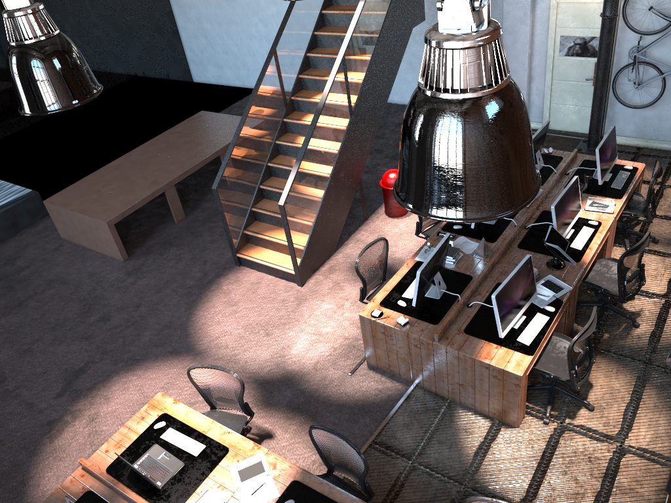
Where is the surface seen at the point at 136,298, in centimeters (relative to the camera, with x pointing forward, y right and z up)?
(803, -275, -65)

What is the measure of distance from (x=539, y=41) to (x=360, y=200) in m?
3.96

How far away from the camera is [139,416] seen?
5.33 m

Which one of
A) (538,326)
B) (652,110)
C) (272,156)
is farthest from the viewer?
(652,110)

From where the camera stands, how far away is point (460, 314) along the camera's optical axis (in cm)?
579

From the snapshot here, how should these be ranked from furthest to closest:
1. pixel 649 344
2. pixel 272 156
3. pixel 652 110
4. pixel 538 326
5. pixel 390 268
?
pixel 652 110 > pixel 272 156 > pixel 390 268 > pixel 649 344 > pixel 538 326

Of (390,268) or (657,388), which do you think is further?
(390,268)

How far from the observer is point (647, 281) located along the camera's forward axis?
22.4 feet

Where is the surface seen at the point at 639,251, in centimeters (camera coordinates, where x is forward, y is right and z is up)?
(577, 301, 0)

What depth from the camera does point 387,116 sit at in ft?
38.6

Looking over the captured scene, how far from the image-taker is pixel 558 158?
797cm

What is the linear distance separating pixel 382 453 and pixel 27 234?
24.9 ft

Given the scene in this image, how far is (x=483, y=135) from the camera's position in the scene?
1.53 m

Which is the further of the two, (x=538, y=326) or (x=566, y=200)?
(x=566, y=200)

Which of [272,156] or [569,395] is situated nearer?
[569,395]

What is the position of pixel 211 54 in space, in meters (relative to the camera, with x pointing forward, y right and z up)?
(14.55, -3.09, 4.93)

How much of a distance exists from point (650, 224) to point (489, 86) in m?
7.25

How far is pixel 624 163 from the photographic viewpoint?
25.0ft

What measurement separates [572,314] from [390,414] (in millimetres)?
2229

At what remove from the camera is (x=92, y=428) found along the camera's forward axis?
20.5 feet

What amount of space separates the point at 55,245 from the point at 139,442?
18.3ft

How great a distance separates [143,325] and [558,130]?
7.59 metres

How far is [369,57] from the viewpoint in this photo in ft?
25.7
